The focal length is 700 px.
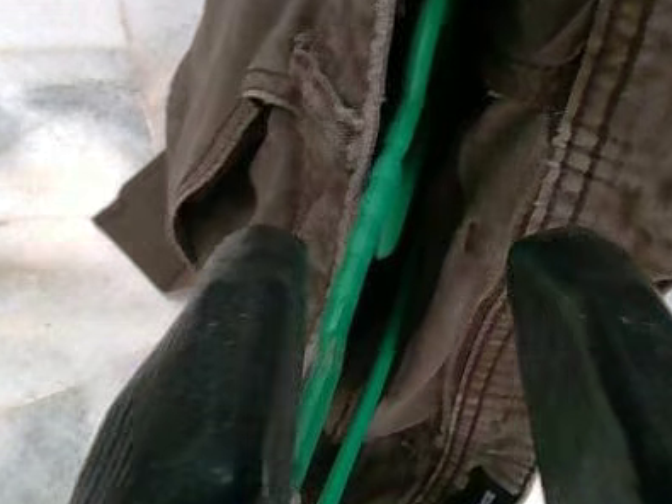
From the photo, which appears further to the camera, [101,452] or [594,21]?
[594,21]

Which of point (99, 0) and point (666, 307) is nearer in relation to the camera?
point (666, 307)

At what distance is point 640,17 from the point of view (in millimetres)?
108

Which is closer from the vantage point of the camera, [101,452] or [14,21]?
[101,452]

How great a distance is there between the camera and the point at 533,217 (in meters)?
0.131

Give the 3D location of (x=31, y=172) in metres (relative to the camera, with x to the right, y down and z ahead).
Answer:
(-0.348, -0.091, 0.786)

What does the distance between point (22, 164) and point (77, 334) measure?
20.9cm

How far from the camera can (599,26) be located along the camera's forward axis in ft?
0.365

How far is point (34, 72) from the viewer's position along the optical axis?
82.1cm

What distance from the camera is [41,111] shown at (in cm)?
80.9

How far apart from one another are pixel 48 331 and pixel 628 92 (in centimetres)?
73.0

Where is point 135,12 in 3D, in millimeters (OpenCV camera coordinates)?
(-260, -310, 874)

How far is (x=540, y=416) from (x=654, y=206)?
52 mm

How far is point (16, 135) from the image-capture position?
795mm

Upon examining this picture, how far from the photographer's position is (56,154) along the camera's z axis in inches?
31.46

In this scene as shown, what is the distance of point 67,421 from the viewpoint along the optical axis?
725 mm

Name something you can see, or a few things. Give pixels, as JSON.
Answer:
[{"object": "green hanger", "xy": [392, 172]}]
